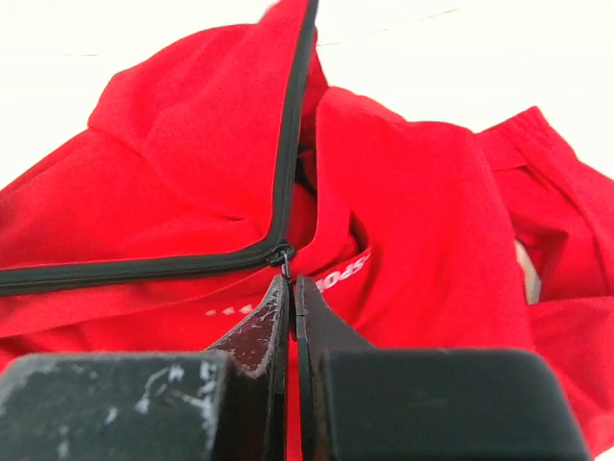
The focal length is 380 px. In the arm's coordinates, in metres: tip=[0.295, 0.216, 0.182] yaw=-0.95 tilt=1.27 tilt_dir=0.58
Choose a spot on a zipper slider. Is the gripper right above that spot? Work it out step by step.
Zipper slider: pixel (281, 254)
Where the gripper would land: (273, 339)
Offset right in the picture ≈ -0.007 m (measured parallel to the ground, though from here the point appears right of the landing spot)
Offset up in the picture ≈ 0.009 m
Picture right, in the arm's axes = (cos(yaw), sin(yaw)) = (cos(-0.95), sin(-0.95)) = (0.582, -0.813)
Picture up, in the arm's axes = (-sin(yaw), cos(yaw)) = (0.813, 0.582)
Move = offset right · picture right + offset up · picture up = -0.007 · (0.582, -0.813) + 0.009 · (0.813, 0.582) = (0.003, 0.011) m
Goal = tip + move = (0.295, 0.216) + (0.003, 0.011) = (0.298, 0.227) m
Distance to move = √(0.003² + 0.011²) = 0.011 m
Lined up (within 0.02 m)? 0.011 < 0.02, so yes
